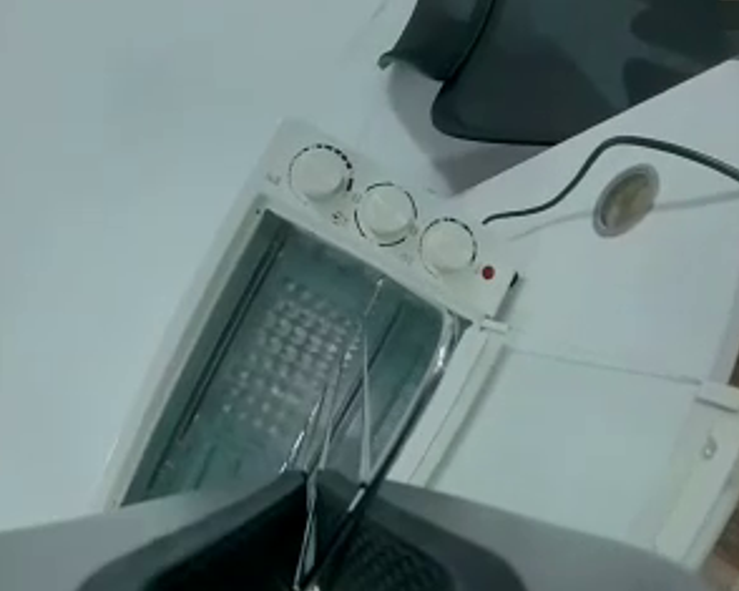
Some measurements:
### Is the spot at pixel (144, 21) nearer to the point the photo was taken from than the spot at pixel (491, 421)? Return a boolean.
False

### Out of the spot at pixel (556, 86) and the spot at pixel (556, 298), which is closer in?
spot at pixel (556, 298)

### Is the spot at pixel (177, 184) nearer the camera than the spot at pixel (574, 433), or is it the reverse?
spot at pixel (574, 433)

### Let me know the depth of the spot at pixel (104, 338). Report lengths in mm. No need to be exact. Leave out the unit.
620

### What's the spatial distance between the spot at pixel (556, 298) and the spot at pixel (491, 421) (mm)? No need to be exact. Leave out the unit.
113

